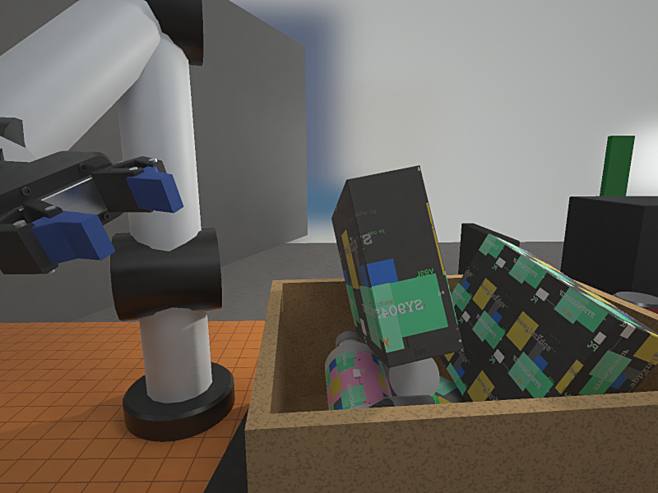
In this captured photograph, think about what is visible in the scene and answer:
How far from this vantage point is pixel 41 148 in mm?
317

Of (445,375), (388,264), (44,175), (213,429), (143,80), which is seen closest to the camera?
(44,175)

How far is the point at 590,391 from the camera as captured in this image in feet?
1.018

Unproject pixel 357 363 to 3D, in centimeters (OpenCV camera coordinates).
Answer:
(2.8, 11.5, 37.7)

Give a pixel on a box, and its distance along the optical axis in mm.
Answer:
[540, 333], 346 mm

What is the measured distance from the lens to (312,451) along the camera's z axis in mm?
230

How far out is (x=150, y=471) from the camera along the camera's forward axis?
1.362 ft

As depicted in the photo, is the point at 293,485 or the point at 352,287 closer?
the point at 293,485

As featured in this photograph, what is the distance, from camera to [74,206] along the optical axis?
8.77 inches

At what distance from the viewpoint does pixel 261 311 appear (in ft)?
8.658

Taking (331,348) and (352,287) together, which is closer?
(352,287)

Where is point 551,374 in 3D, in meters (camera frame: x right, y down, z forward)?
(0.186, 0.107, 0.321)

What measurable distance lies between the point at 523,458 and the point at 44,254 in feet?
0.976

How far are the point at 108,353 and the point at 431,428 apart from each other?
2.086 feet

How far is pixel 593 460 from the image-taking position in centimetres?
25.0

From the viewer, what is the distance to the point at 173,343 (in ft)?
1.517

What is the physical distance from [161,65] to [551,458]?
1.635 ft

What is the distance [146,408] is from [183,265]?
0.184 metres
